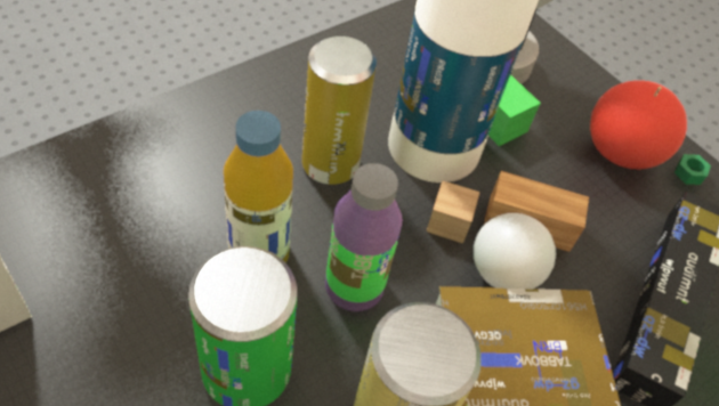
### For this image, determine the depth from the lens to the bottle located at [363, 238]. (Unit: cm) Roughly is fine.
Somewhere near 50 cm.

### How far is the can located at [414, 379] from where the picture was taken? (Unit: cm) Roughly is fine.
42 cm or so.

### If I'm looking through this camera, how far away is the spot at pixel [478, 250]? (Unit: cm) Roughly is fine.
Roughly 58 cm from the viewpoint.

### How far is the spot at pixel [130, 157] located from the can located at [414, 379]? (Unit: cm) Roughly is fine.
About 36 cm.

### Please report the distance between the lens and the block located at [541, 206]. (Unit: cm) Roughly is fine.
The camera is 61 cm from the block located at [541, 206].

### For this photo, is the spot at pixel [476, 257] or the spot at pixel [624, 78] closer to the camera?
Pretty sure it's the spot at pixel [476, 257].

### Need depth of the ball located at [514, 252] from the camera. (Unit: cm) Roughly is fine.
56 cm, roughly.

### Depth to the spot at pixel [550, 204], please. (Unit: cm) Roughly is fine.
Around 62 cm.

